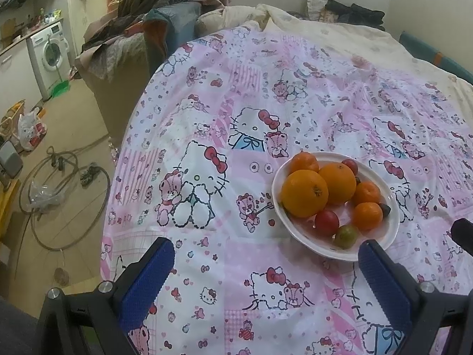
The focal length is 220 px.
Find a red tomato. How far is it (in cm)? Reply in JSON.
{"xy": [326, 221], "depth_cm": 26.6}
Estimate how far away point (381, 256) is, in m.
0.085
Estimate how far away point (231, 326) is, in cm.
18.0
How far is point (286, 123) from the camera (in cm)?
40.9
